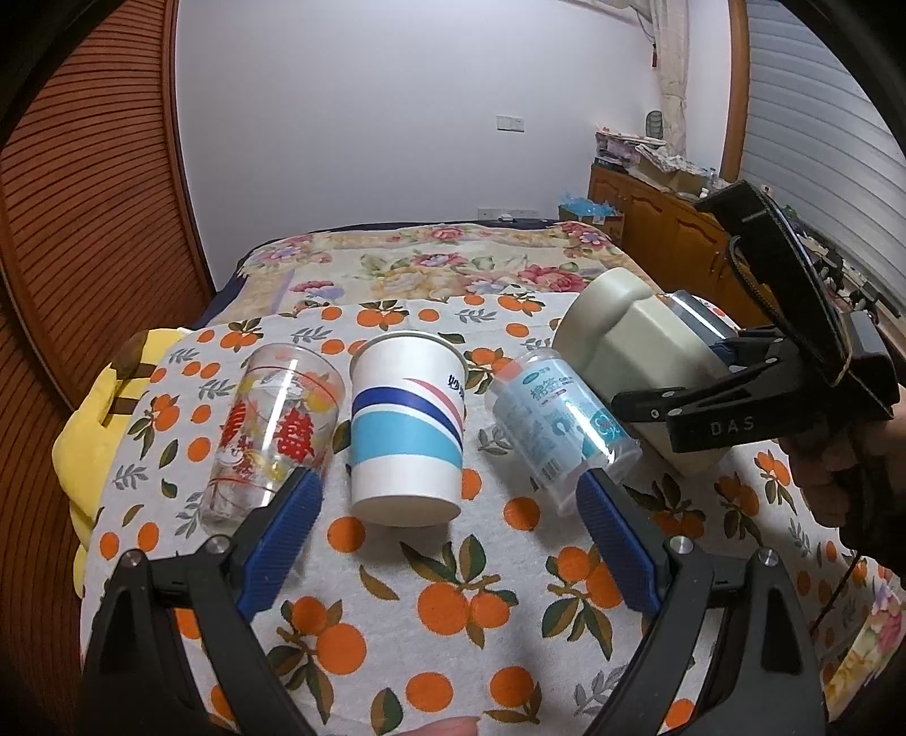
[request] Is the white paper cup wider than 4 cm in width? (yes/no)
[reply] yes
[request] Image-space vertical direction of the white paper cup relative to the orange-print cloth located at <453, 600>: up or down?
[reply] up
